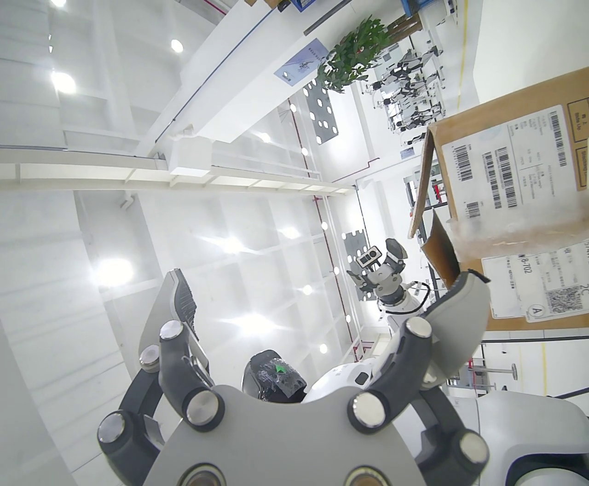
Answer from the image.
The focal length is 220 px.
**Question:** Which one is closer to the lens, pixel [224, 275] or the box at [514, 183], in this image?
**Answer:** box at [514, 183]

**Question:** Who is nearer to the camera, pixel [95, 44] or pixel [261, 241]?
**Answer:** pixel [95, 44]

**Question:** Which sits in front relative to the camera, pixel [153, 219] or pixel [96, 382]?
**Answer:** pixel [96, 382]

**Question:** camera to pixel [510, 87] distance pls
Answer in feet. Leave out the unit.
**Answer:** 1.4

**Question:** Estimate the distance from the camera to pixel [256, 32]. Answer in feet. Leave out the unit.
**Answer:** 9.1

